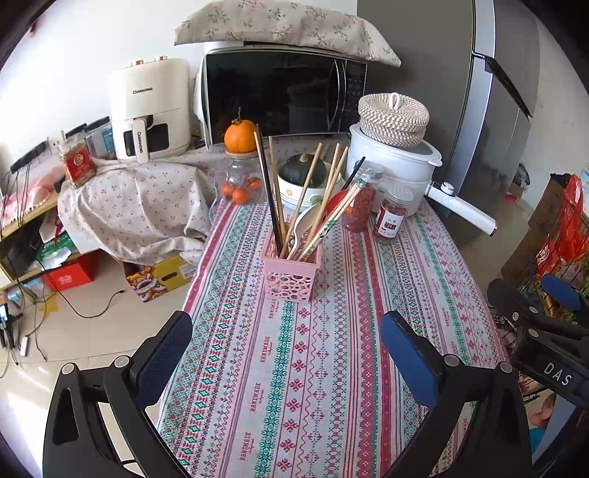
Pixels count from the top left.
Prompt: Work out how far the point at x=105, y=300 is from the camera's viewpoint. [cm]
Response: ~63.3cm

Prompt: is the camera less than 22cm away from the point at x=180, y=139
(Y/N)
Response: N

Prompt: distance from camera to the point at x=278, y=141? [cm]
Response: ~60.3cm

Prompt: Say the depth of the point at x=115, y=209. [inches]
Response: ~18.9in

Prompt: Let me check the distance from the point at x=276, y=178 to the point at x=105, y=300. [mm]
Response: ~812mm

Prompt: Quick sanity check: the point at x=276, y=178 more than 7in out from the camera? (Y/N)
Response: Y

